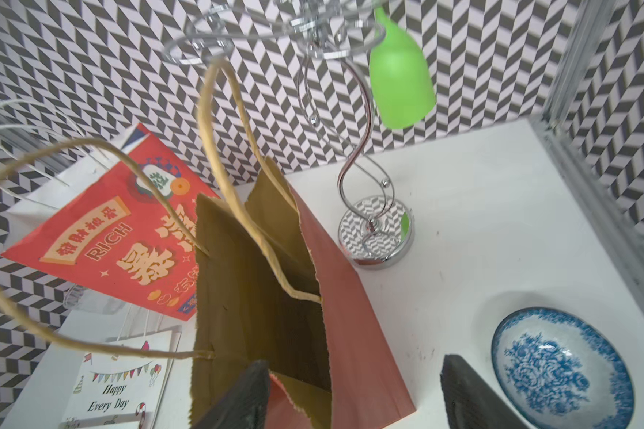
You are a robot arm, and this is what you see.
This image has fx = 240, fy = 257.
**Question:** Is the blue patterned bowl at (563, 364) positioned to the left or right of the gripper in this frame?
A: left
B: right
**Answer:** B

**Question:** In a straight line, how far is the chrome stand at (375, 231) from the fingertips?
A: 69.1 centimetres
B: 35.7 centimetres
**Answer:** B

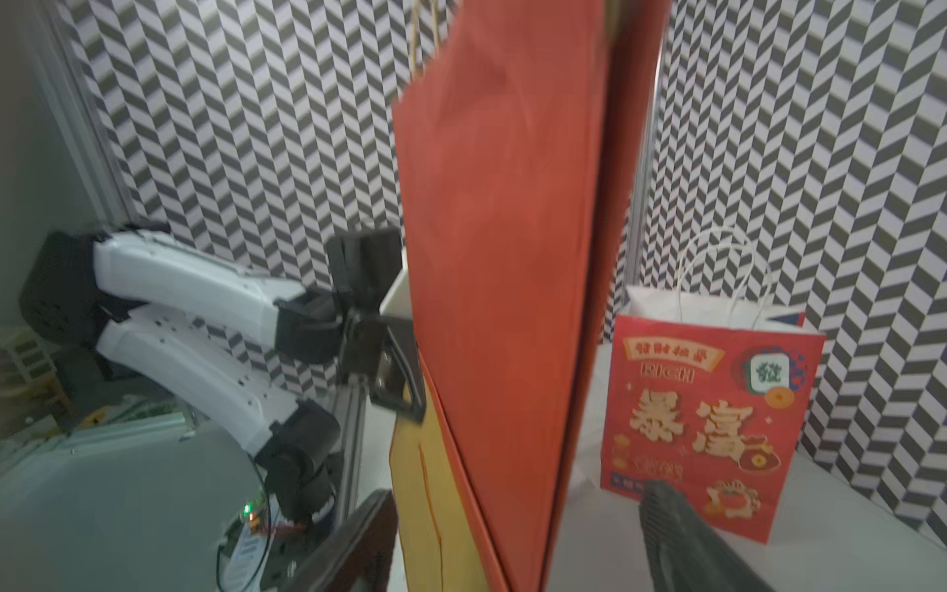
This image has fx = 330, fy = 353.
**Question:** Is the printed bag at (707, 420) positioned to the left or right of the gripper in this frame?
A: right
B: left
**Answer:** A

